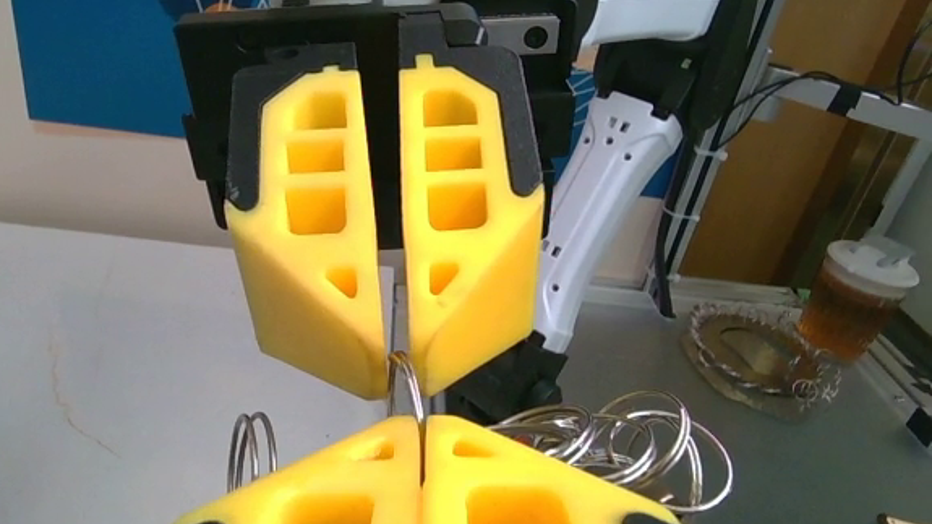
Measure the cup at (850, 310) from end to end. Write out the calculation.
True span ~ 14.5 cm
Opposite edges: (829, 352), (886, 239)
Span in the image = sqrt((886 - 829)**2 + (352 - 239)**2) = 127 px
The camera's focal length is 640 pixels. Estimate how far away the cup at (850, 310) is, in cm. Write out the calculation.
Depth = focal length * true span / span in the image = 640 * 14.5 / 127 = 73.1 cm
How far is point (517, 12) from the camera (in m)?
0.161
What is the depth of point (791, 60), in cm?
91.4
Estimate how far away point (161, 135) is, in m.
0.753
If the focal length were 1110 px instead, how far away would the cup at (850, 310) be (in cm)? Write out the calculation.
Depth = focal length * true span / span in the image = 1110 * 14.5 / 127 = 126.7 cm
